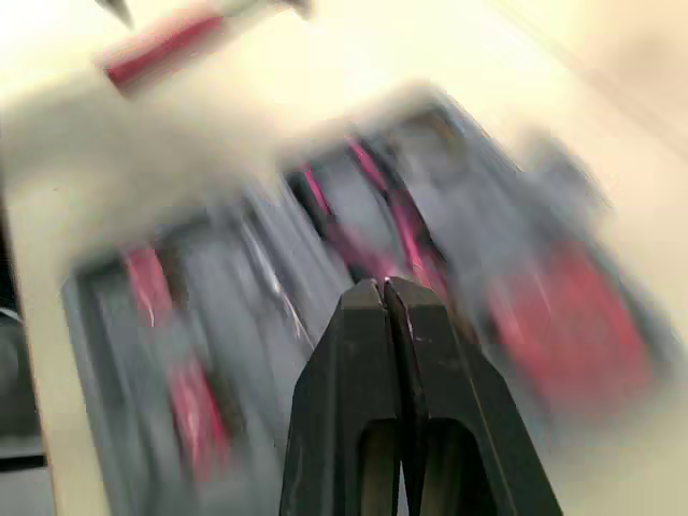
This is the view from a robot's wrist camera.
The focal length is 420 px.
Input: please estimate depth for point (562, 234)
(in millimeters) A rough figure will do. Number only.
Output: 209
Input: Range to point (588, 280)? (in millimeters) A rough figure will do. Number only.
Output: 191
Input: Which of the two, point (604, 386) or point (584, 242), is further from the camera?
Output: point (584, 242)
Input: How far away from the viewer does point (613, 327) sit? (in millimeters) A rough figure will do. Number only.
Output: 180
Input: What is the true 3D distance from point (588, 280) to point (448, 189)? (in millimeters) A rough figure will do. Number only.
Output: 85
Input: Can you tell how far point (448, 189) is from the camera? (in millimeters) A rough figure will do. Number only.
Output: 236
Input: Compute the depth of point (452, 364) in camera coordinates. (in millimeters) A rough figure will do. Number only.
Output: 64
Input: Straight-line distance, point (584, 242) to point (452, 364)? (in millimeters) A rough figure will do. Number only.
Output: 176
